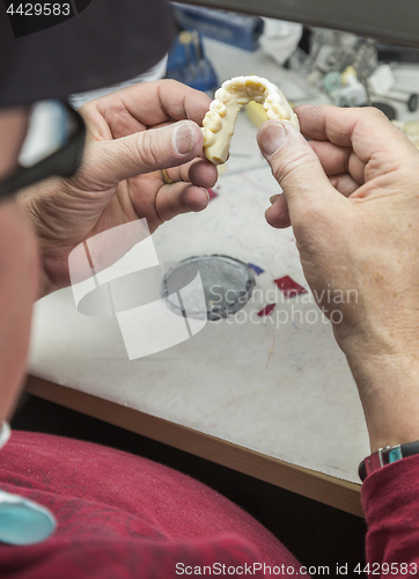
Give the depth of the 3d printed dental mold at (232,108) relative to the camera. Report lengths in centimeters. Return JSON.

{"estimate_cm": 41.7}

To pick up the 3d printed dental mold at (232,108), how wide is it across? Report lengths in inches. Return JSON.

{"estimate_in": 1.9}

